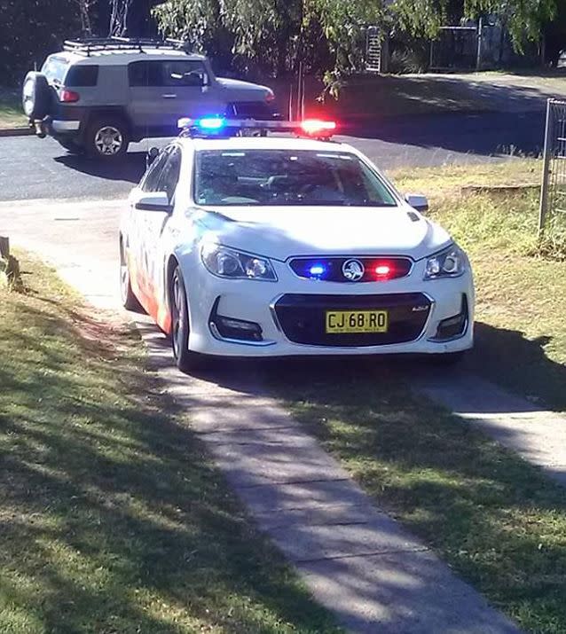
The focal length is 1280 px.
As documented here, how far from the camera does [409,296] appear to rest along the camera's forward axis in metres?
7.62

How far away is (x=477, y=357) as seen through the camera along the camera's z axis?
8445mm

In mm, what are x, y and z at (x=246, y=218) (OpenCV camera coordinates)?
(-233, -624, 8125)

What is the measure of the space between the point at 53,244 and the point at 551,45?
28751 millimetres

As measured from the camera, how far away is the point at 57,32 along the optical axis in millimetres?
36219

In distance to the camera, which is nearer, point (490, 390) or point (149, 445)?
point (149, 445)

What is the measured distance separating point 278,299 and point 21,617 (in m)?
3.65

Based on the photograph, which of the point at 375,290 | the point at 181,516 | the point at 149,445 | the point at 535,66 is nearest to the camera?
the point at 181,516

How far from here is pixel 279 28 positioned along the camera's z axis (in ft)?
89.7

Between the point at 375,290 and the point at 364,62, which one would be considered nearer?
the point at 375,290

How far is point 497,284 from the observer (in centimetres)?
1006

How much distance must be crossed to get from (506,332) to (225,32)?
2101 centimetres

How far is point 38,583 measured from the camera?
433 centimetres

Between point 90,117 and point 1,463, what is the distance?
16988mm

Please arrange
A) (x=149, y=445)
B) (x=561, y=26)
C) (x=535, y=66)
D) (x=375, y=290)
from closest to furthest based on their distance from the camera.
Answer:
(x=149, y=445) < (x=375, y=290) < (x=561, y=26) < (x=535, y=66)

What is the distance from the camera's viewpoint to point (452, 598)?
4.50 metres

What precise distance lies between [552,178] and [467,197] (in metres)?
2.94

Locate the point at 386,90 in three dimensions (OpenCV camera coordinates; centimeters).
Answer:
(257, -563, 3188)

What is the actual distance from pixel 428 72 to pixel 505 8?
28.0 meters

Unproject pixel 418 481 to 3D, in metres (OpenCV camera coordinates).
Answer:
(0.60, 0.74, 5.73)

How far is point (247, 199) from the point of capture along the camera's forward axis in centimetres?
859

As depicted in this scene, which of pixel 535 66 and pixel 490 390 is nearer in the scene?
pixel 490 390

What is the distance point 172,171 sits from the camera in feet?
30.6
